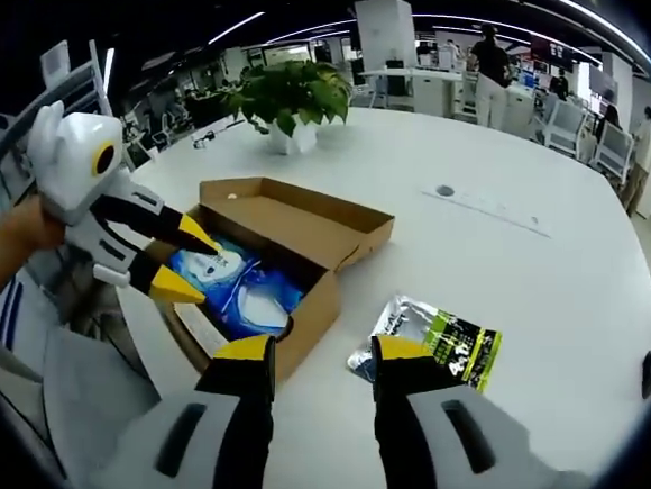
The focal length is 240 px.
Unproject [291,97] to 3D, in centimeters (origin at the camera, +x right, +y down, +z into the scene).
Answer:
(-8.7, -37.6, 51.7)

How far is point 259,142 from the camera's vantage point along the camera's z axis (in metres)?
0.835

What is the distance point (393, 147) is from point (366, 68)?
531.0cm

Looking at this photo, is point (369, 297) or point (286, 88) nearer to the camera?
point (369, 297)

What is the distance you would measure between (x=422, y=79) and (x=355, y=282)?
3.033m

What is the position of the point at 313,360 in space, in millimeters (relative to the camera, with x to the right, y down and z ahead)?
(-13, 135, 253)

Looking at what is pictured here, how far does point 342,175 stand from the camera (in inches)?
21.01

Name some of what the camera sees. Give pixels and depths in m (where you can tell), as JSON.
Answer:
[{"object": "round cable port", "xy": [445, 191]}, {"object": "box", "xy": [310, 316], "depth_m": 0.224}, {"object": "green-and-black packet", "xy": [439, 338], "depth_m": 0.240}, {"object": "potted plant", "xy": [287, 97], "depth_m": 0.515}]

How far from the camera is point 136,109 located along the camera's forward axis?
3.849m

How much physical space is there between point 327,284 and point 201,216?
0.285 m

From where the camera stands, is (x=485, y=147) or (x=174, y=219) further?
(x=485, y=147)

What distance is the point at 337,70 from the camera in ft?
1.738

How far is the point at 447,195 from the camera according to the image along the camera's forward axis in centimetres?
42.9

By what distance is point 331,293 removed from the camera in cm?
24.6

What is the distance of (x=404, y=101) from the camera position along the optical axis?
3629 mm

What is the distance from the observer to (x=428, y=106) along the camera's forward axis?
7.945 feet

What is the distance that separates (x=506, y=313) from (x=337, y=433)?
25.5 centimetres
